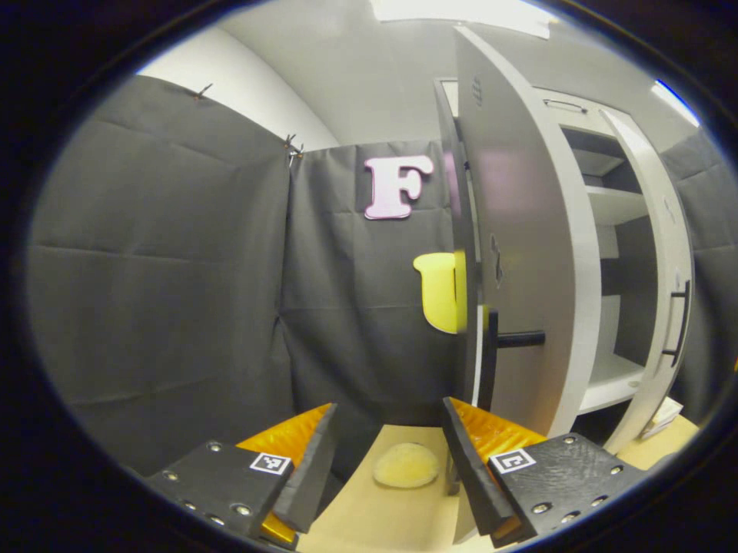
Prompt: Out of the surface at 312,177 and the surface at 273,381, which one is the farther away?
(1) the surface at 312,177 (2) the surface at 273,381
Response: 1

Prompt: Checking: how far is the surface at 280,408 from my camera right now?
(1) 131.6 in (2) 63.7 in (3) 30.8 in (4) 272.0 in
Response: 3

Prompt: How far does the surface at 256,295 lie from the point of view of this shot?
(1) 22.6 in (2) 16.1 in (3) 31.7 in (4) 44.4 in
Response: 3

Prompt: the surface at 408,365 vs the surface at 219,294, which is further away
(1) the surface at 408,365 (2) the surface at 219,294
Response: 1

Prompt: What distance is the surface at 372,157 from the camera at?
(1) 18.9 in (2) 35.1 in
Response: 2

